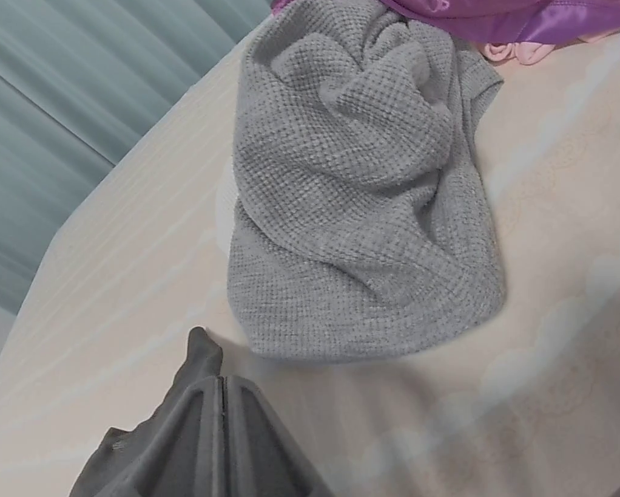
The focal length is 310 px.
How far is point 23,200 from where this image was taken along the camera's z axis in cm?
122.8

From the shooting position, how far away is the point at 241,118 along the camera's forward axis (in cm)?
13.6

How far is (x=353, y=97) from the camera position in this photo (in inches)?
4.70

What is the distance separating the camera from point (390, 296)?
135 mm

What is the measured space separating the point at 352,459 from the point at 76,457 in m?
0.275

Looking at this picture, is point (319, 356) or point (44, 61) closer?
point (319, 356)

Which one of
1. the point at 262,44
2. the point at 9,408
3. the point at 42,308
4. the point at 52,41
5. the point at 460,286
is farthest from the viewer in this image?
the point at 52,41

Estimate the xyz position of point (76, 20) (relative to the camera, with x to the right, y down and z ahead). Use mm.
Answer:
(-871, -920, 816)

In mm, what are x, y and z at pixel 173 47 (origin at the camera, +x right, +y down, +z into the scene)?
(-508, -816, 1032)

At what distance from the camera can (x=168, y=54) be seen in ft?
3.416

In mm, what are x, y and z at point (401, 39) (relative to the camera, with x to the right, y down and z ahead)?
(55, -107, 149)

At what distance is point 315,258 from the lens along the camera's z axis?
0.449ft

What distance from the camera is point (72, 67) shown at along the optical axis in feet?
3.042

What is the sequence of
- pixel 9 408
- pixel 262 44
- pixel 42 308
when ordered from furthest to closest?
pixel 42 308, pixel 9 408, pixel 262 44

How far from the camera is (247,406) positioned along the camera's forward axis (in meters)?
0.080

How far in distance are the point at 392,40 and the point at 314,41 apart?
1.62 inches

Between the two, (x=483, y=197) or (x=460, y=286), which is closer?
(x=460, y=286)

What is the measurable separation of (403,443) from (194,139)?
54.4 cm

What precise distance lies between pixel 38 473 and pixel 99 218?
2.012 feet

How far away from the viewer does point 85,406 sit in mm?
255

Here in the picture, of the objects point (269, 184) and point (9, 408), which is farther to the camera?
point (9, 408)

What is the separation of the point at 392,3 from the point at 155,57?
125.8cm

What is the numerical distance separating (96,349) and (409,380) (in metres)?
0.340
